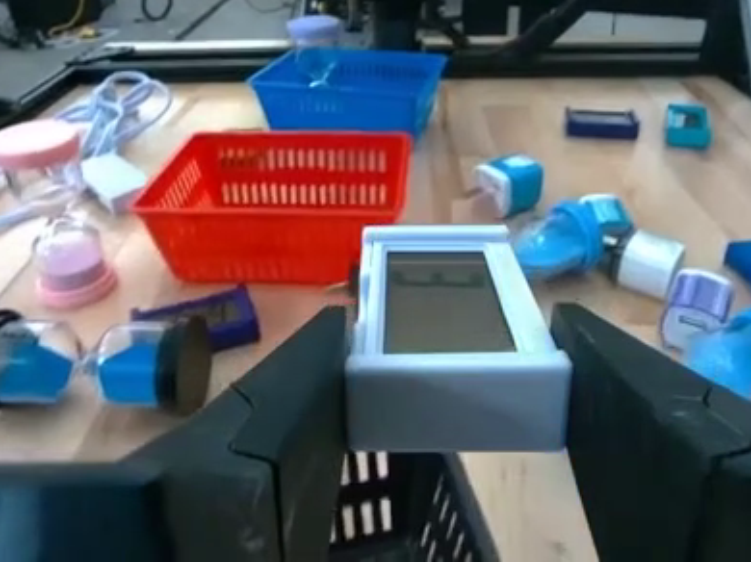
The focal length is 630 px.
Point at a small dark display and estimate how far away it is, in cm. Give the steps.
Pixel: (443, 318)
Edges: (386, 303), (499, 303)
Span in pixels = 499 - 386 = 113 px
Physical span ~ 2.0 cm
Distance = focal length * physical span / span in pixels = 630 * 2.0 / 113 = 11.2 cm
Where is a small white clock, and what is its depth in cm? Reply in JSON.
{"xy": [457, 370], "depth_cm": 9.0}
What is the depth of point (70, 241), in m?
0.354
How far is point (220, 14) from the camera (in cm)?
441.2
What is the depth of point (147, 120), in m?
0.568
